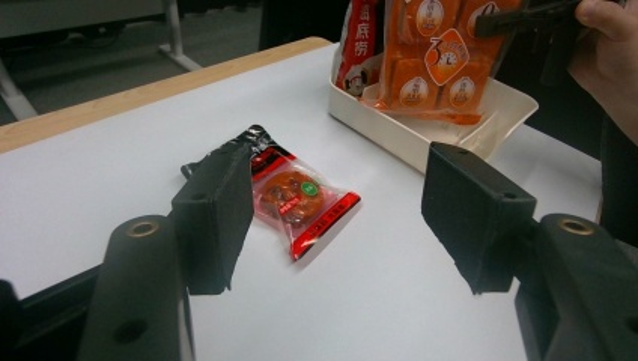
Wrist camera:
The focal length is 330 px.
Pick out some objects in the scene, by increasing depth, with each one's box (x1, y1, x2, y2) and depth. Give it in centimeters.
1. red snack bag: [232, 125, 360, 260]; 31.3 cm
2. red snack bag: [334, 0, 381, 96]; 41.0 cm
3. white plastic tray: [328, 78, 539, 173]; 42.2 cm

